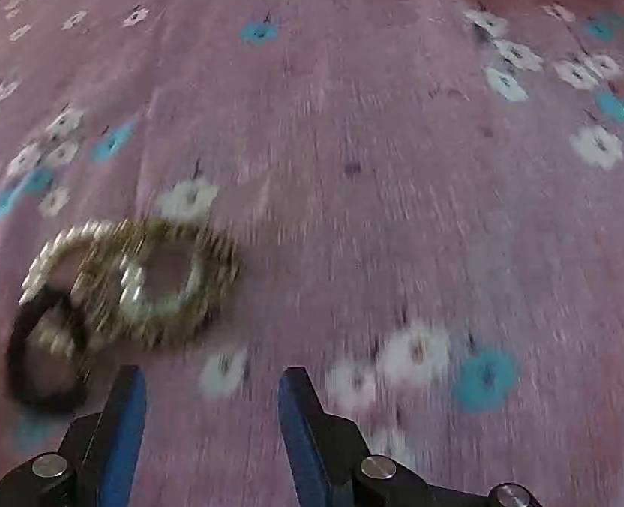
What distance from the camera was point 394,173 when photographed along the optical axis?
18.9 centimetres

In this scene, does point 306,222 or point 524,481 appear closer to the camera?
point 524,481

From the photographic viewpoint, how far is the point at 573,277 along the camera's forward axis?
0.512 feet

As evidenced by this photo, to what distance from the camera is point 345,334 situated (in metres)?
0.164

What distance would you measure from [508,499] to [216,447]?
0.111m

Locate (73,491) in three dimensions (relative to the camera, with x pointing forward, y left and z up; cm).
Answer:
(6.5, 4.0, -4.3)

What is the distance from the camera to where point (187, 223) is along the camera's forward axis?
18.7cm

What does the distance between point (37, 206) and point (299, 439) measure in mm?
209

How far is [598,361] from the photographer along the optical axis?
5.55 inches

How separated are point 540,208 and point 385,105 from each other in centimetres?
8.4

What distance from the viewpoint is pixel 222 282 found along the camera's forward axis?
0.175 meters

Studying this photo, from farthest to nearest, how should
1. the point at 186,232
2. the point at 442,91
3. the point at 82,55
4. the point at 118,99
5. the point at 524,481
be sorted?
1. the point at 82,55
2. the point at 118,99
3. the point at 442,91
4. the point at 186,232
5. the point at 524,481

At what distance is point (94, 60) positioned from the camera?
27.5cm

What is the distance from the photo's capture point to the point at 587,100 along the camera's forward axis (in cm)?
18.8

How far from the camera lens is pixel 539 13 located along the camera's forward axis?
21.8 cm

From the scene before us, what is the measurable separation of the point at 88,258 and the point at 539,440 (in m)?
0.196

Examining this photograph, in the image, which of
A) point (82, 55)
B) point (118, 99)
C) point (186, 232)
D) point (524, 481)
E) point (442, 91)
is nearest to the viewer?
point (524, 481)

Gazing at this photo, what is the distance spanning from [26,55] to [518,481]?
431 mm

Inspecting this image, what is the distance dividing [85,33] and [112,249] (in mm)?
226

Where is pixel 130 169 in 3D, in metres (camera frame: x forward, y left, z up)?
(0.219, 0.091, 0.043)

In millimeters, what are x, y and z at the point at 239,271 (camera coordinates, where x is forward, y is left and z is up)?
(181, 29, -7)

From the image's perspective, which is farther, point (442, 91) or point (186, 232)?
point (442, 91)

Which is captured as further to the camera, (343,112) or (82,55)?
(82,55)
